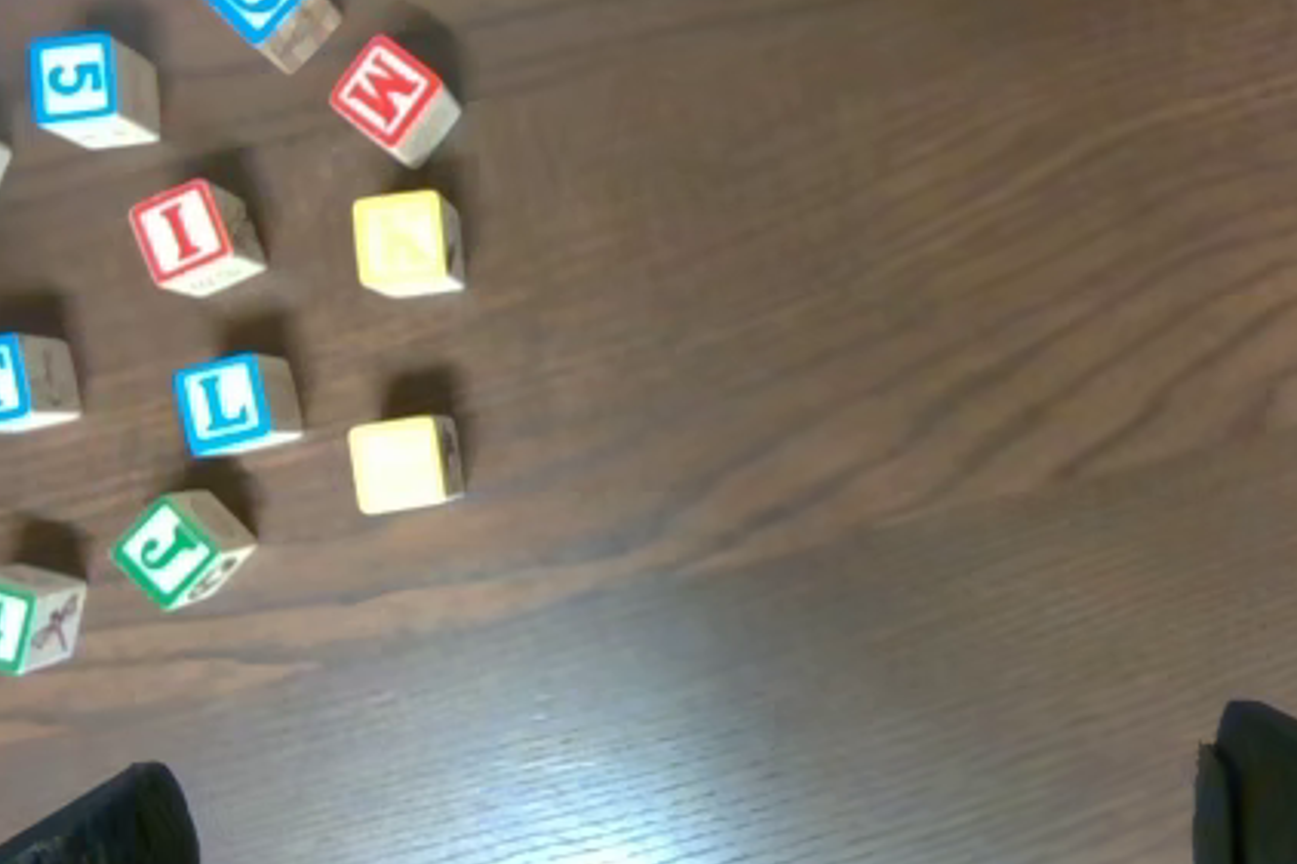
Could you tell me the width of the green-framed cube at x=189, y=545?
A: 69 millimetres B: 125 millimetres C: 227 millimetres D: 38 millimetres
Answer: D
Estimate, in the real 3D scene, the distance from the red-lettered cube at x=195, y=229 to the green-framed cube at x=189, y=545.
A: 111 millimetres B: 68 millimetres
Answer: A
